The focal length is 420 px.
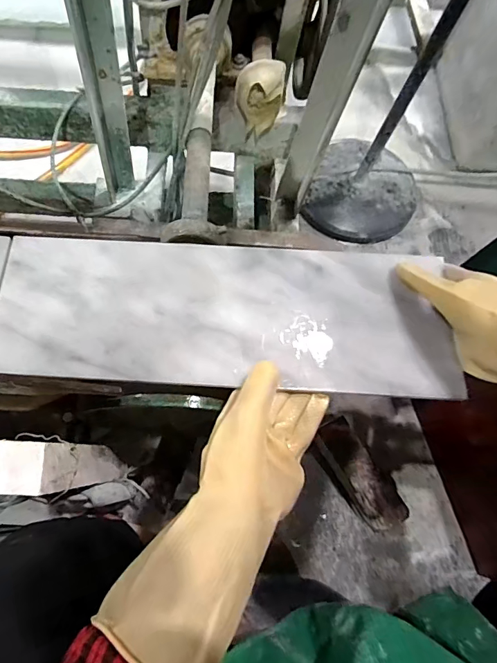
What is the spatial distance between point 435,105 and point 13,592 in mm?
1948

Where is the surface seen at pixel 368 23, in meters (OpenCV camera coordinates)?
(0.152, -0.407, 0.586)

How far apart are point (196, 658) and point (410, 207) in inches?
58.40

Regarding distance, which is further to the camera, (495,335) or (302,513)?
(302,513)

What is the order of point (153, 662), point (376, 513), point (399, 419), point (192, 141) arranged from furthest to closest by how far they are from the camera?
point (399, 419) → point (376, 513) → point (192, 141) → point (153, 662)

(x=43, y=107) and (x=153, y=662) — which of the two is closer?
(x=153, y=662)

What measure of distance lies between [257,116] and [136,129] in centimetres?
28.7

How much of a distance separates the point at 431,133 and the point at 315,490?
4.609 feet

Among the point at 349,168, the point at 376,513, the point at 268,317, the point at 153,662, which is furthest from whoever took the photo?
the point at 349,168

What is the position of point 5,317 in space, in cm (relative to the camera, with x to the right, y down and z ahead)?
(-24.6, -1.4, 39.2)

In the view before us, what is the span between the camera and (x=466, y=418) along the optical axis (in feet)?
3.51

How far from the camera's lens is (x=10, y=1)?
142.8 cm

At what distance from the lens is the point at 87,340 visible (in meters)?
0.39

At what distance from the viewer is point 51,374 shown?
0.37 m

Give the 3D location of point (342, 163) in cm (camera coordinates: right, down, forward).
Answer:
(30.3, -56.7, 148.5)

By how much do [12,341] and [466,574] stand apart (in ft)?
3.88

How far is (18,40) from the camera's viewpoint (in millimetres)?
1408

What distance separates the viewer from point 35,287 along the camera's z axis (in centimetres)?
40.7

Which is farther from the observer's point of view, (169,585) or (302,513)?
(302,513)

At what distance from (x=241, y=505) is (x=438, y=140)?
1.78m

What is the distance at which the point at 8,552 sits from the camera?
30.6cm

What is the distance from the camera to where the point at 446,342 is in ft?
1.39

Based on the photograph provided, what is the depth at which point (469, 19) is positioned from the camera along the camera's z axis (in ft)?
5.16
